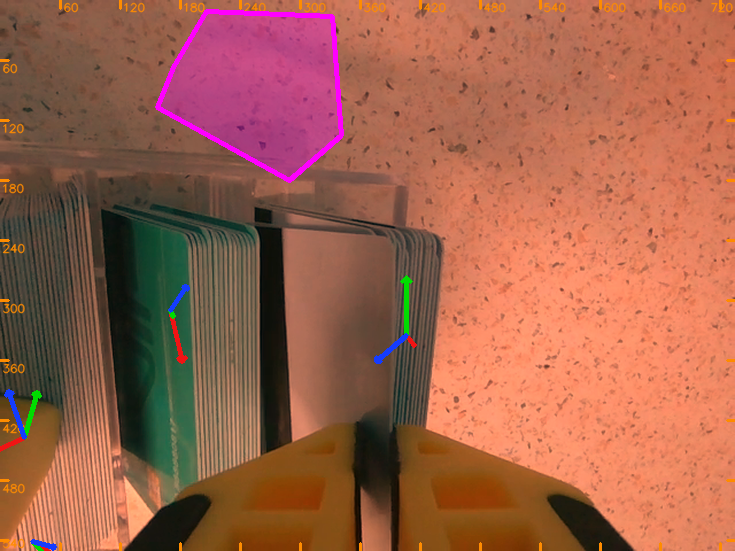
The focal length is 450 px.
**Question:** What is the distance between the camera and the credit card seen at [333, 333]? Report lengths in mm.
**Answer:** 91

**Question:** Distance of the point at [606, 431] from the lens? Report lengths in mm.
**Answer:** 216

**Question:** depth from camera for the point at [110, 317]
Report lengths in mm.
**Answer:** 123

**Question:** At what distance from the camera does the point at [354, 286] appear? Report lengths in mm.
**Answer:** 85

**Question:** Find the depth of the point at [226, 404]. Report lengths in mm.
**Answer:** 97

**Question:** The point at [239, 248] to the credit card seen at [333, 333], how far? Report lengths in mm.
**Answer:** 26

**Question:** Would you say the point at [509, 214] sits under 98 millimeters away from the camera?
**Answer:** No.

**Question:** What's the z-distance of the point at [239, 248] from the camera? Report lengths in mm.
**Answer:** 91

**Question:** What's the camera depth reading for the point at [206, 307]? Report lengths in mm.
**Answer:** 90

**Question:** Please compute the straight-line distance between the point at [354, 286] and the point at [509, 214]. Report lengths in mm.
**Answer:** 110

